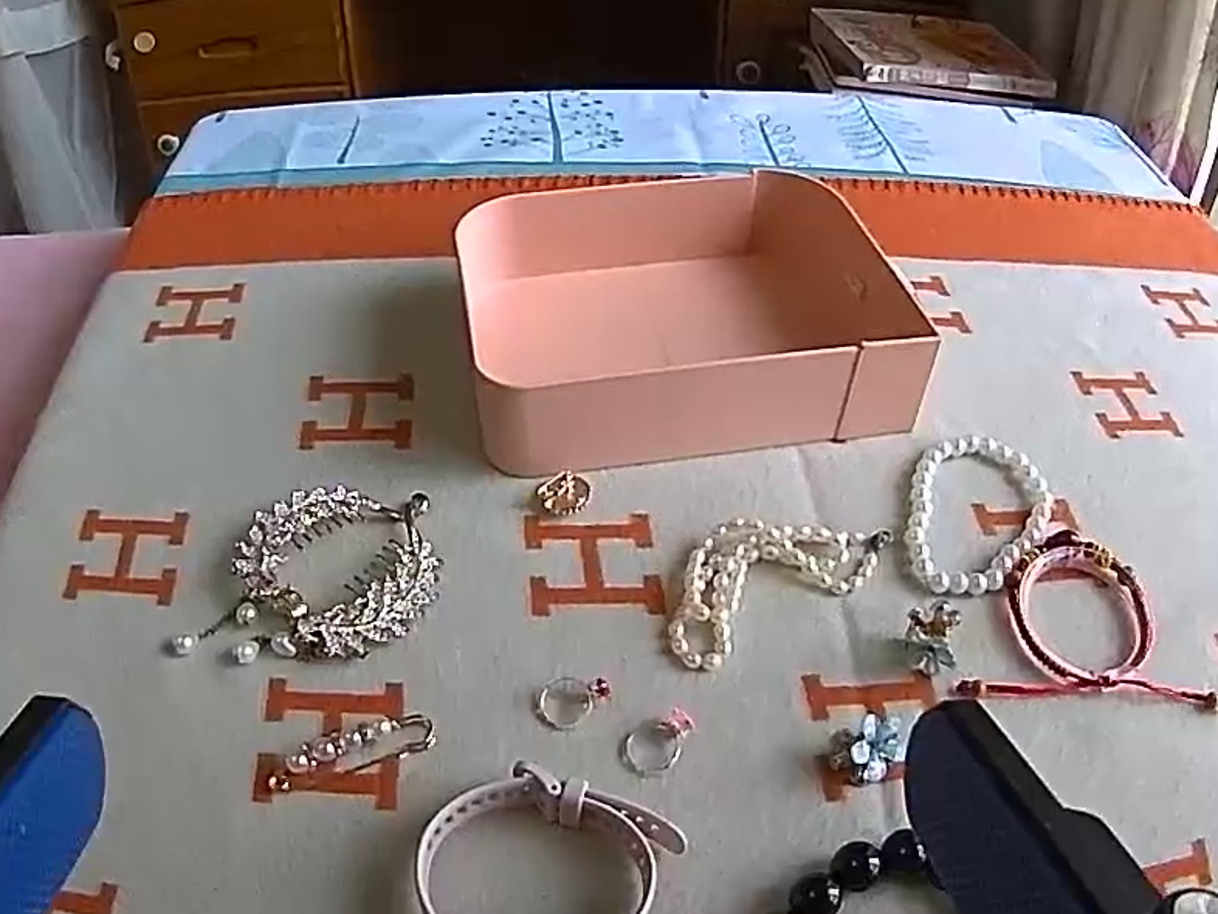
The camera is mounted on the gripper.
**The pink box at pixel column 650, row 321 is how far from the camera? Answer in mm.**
415 millimeters

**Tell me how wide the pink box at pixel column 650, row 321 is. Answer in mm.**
186 millimeters

